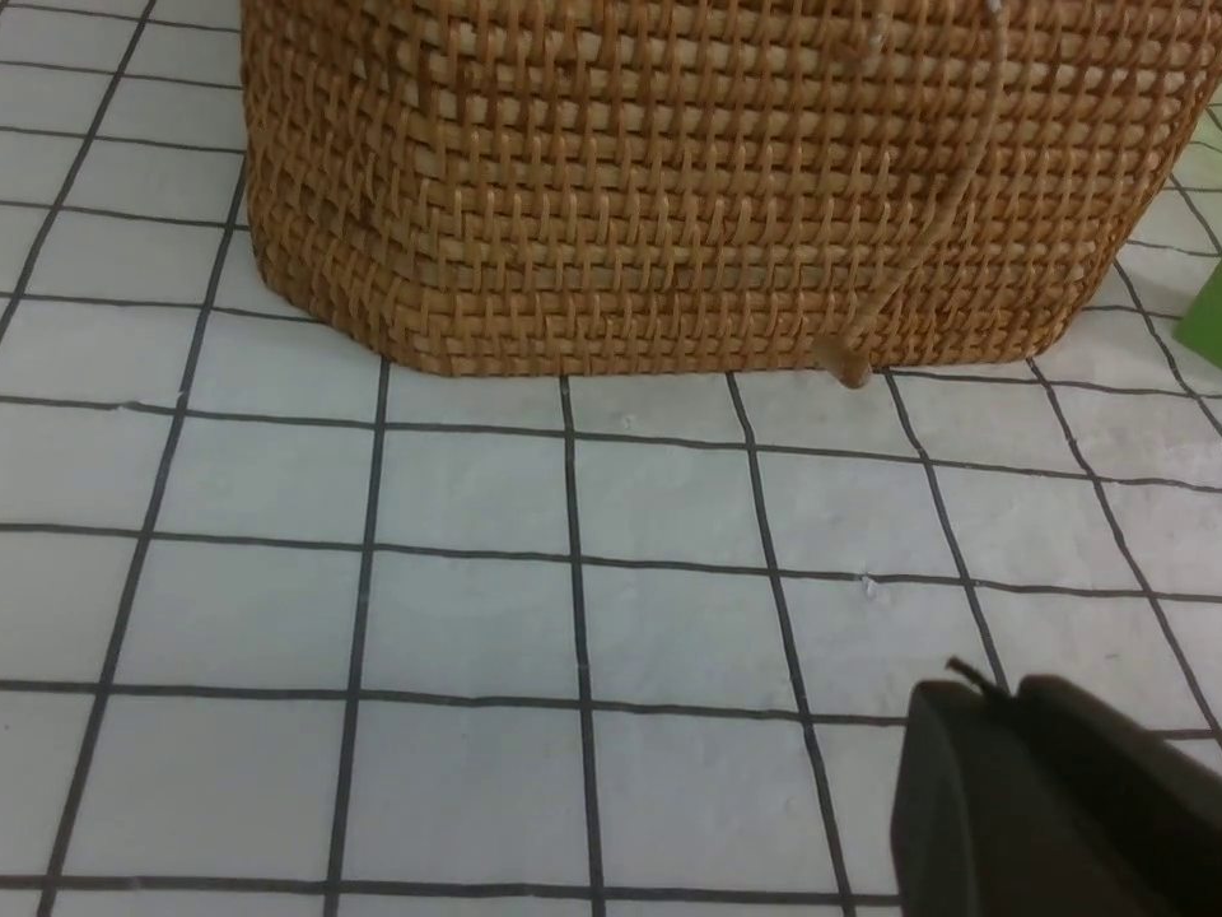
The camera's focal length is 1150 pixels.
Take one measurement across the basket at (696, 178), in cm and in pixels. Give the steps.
Real span ≈ 24.8 cm
Edges: (247, 192), (1157, 192)
Span in pixels = 1157 - 247 = 910 px
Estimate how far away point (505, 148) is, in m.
0.263
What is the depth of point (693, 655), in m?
0.258
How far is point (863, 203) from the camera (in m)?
0.295
